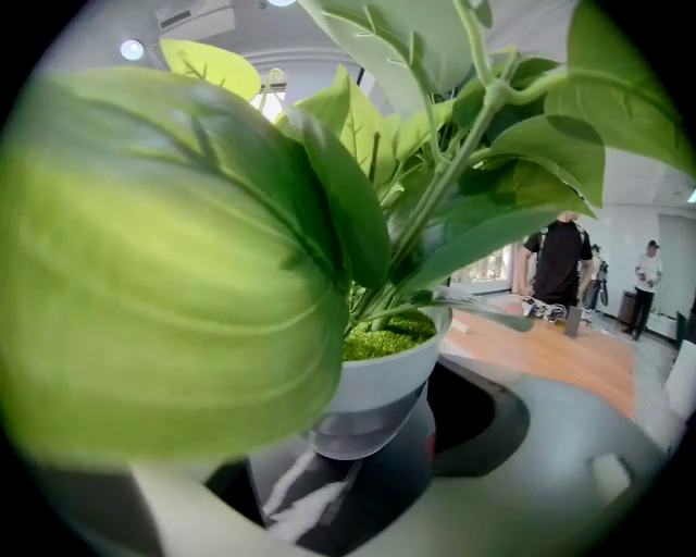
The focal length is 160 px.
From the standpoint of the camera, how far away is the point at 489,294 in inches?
138.57

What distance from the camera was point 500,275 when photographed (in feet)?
12.09

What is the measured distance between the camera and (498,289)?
3.65 meters
